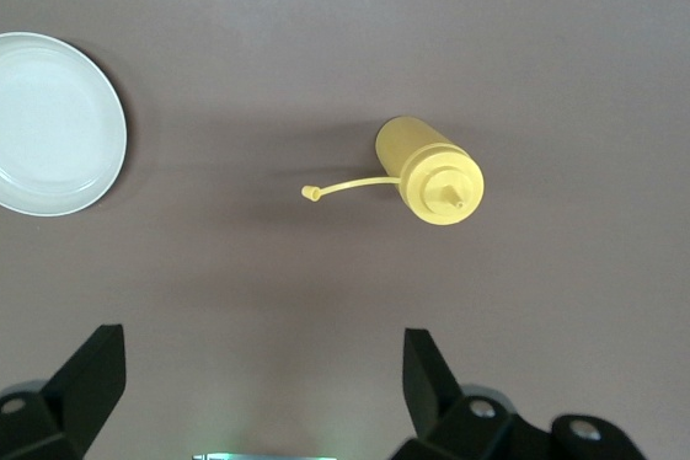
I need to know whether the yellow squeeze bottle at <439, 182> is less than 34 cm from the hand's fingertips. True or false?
true
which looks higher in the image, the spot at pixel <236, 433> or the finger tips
the finger tips
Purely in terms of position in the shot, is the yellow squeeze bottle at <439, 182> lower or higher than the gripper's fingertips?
higher
